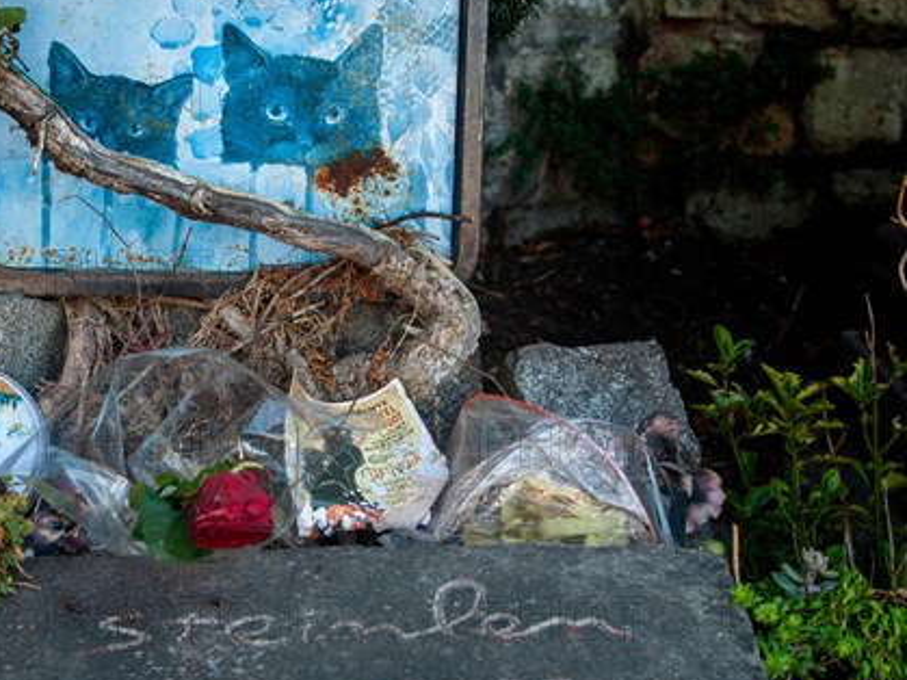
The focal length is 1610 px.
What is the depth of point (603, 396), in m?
3.186
